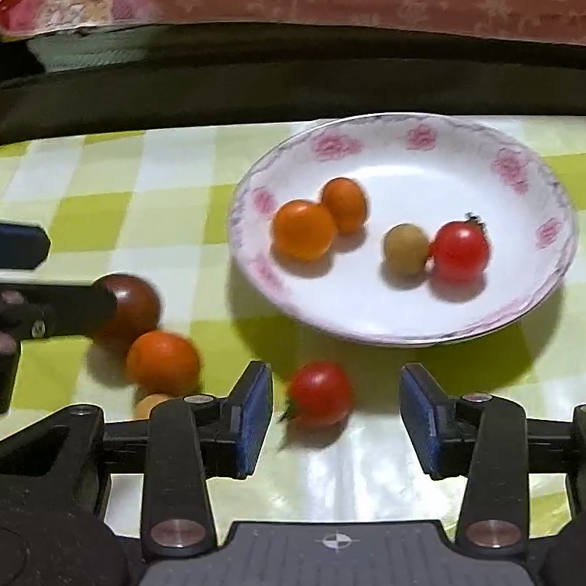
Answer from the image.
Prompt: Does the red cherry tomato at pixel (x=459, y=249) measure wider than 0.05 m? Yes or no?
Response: No

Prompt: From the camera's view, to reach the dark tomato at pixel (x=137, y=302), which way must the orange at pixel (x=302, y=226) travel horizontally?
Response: Left

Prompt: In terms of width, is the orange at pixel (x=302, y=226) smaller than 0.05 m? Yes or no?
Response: Yes

